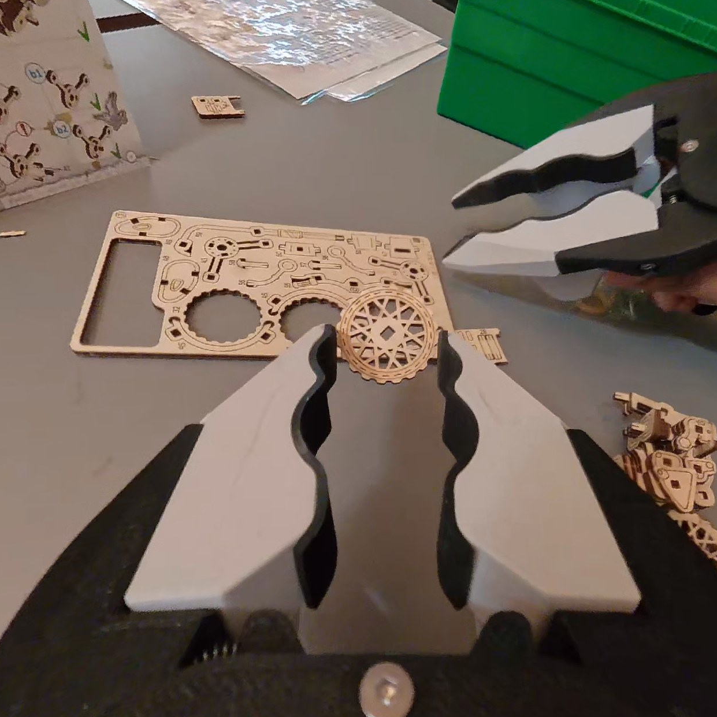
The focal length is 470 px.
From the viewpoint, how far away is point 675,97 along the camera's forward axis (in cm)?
19.8

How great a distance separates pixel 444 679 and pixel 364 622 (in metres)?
0.116

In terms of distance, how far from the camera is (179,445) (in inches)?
3.57

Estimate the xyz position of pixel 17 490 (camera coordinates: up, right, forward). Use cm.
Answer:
(-4.5, -11.2, 16.3)

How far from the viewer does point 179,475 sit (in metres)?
0.084

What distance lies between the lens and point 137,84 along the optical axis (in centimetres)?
32.3

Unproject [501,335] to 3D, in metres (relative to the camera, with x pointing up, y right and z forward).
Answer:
(0.011, 0.077, 0.243)

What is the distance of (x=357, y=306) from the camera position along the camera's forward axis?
6.14 inches

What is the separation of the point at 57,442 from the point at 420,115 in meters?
0.334

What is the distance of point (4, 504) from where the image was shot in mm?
159

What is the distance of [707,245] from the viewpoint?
0.541 ft

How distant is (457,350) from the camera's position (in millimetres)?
118

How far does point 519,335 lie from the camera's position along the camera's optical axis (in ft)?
0.805

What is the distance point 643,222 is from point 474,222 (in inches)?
5.02

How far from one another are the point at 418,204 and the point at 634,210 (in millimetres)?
141

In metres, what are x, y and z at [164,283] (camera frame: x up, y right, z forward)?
(0.033, -0.087, 0.221)
